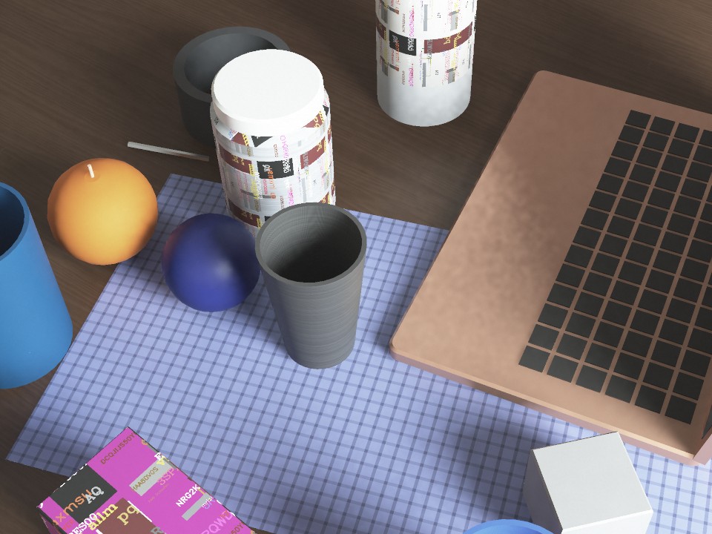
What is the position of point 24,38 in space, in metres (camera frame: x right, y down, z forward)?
(-0.290, -0.200, 0.948)

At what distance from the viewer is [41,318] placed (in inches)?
27.04

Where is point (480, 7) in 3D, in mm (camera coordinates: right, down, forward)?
(110, -230, 958)

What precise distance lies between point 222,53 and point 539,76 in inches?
10.13

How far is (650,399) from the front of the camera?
0.676m

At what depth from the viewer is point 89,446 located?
2.235ft

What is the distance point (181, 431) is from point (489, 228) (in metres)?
0.260

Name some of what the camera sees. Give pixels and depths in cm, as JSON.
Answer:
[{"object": "cup", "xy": [314, 258], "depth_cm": 70.4}, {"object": "jar", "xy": [271, 135], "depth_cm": 70.2}]

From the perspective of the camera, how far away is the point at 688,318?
2.348 feet

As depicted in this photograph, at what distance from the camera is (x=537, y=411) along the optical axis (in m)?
0.688

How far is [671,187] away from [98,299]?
42.0cm

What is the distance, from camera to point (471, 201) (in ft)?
2.594

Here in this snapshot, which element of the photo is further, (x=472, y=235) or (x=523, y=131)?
(x=523, y=131)

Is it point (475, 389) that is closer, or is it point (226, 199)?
point (475, 389)

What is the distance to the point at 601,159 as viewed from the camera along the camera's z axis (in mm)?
814

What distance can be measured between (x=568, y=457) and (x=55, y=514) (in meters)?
0.282

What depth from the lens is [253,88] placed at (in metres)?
0.713

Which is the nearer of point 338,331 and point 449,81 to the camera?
point 338,331
